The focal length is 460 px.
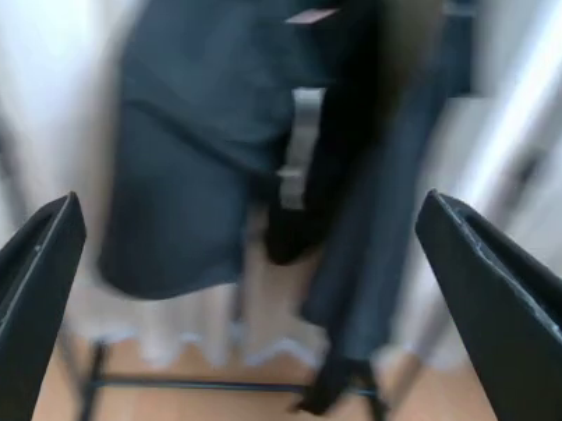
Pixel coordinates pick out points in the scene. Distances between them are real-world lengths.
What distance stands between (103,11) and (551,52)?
2.083 feet

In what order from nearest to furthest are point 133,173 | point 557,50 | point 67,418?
point 133,173 → point 557,50 → point 67,418

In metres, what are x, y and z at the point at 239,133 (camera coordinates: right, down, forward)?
(-0.048, -0.085, 0.495)

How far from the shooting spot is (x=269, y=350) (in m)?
1.281

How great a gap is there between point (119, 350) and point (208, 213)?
35.93 inches

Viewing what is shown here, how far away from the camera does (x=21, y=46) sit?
61.8cm

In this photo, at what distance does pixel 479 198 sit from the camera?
904mm

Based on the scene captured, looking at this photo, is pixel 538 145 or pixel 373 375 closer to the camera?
pixel 538 145

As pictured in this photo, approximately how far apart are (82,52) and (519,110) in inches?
26.79

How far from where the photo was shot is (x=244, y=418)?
1.160 meters

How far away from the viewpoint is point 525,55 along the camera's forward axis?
0.708 metres

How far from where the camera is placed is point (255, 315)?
1.137m

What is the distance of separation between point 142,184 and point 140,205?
2.9 centimetres

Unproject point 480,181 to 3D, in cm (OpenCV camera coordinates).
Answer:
(35.8, -5.1, 87.7)

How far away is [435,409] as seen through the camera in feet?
4.188

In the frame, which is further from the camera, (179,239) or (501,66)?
(501,66)

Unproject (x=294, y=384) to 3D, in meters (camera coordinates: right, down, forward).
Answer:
(0.035, 0.488, 1.262)

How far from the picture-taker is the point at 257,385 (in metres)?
1.229

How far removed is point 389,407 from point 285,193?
0.918 m

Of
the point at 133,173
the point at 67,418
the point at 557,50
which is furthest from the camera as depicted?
the point at 67,418

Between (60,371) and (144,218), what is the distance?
0.918 metres

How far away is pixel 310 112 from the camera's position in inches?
20.34

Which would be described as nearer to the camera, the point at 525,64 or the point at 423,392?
the point at 525,64
